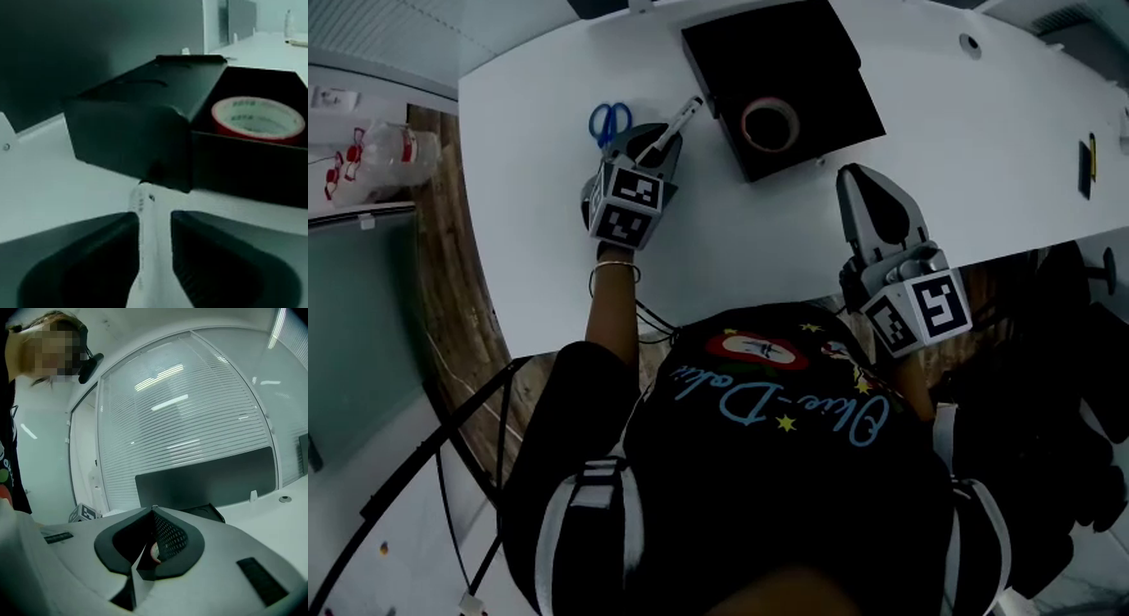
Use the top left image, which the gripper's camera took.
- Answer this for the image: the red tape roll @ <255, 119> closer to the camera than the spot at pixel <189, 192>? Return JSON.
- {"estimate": false}
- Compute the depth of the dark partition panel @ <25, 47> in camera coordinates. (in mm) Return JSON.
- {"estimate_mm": 224}
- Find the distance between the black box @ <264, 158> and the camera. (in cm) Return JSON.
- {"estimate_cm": 13.6}
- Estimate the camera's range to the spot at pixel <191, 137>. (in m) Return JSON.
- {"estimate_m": 0.152}
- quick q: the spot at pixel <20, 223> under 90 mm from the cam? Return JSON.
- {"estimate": false}
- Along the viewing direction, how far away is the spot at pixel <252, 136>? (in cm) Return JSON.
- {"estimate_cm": 15.0}
